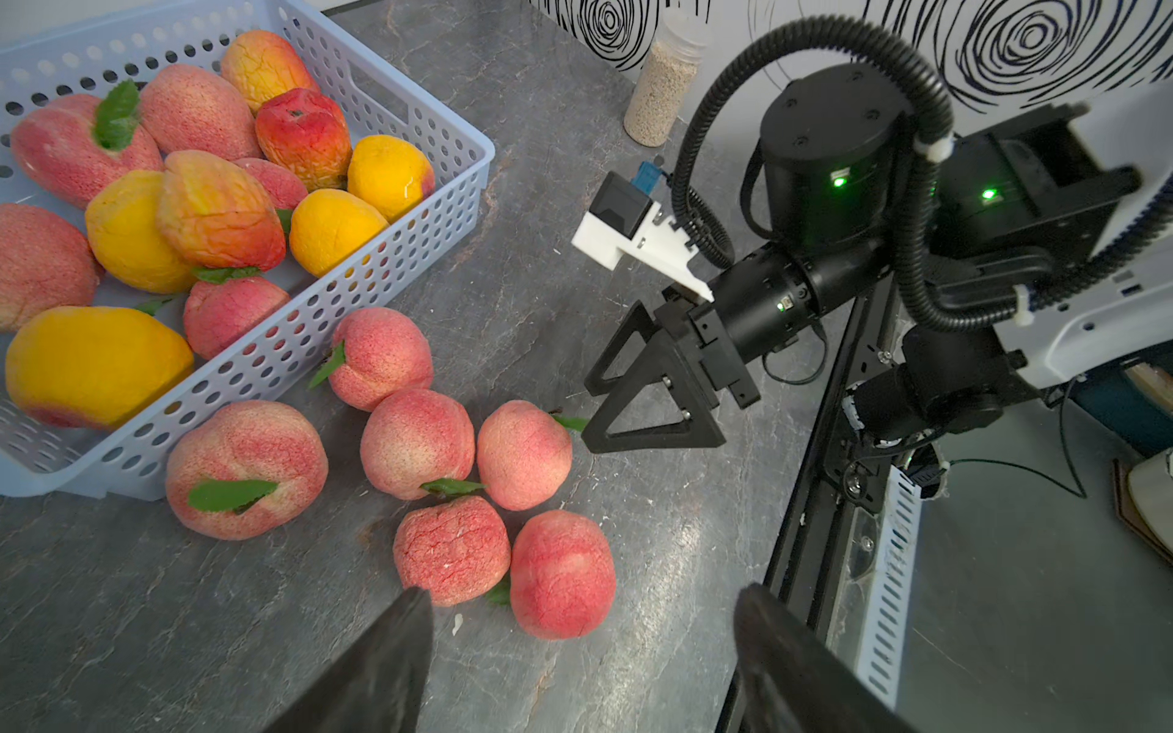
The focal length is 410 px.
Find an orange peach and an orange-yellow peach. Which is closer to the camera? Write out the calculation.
Orange peach: at (217, 217), depth: about 24.5 cm
Orange-yellow peach: at (263, 67), depth: about 34.0 cm
Depths: 24.5 < 34.0
Closer to the camera: orange peach
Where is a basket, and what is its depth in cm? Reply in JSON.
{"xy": [156, 34], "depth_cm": 31.5}
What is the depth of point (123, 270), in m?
0.264
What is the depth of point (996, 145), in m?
0.213
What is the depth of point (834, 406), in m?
0.452
